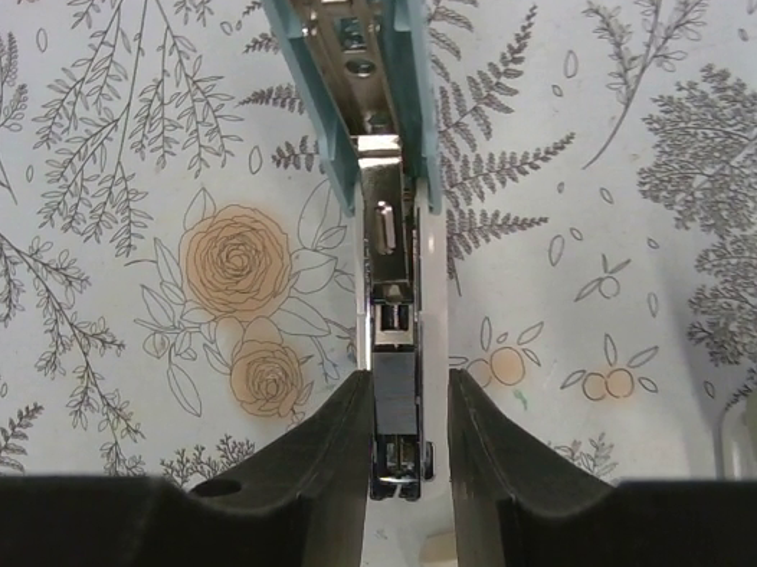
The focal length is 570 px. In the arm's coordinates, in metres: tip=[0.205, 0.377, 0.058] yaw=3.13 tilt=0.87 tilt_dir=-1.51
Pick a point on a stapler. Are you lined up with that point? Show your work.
Stapler: pixel (346, 19)
Going straight down, the gripper lands at: (415, 376)
Error right in the image ~ -0.006 m
Error up in the image ~ 0.071 m
Image right, in the arm's axes = (cos(yaw), sin(yaw)) = (cos(3.13), sin(3.13)) = (-1.000, 0.012)
Image up, in the arm's axes = (-sin(yaw), cos(yaw)) = (-0.012, -1.000)
Move = error right * image right + error up * image up = -0.006 * (-1.000, 0.012) + 0.071 * (-0.012, -1.000) = (0.005, -0.071) m
Goal = tip + move = (0.205, 0.377) + (0.005, -0.071) = (0.210, 0.306) m
Distance to move = sqrt(0.005**2 + (-0.071)**2) = 0.071 m
Lined up (within 0.02 m)? 0.071 >= 0.02, so no
